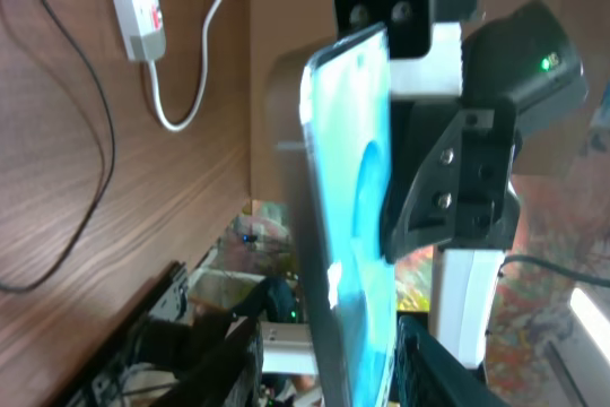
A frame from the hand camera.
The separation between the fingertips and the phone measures 0.06m.
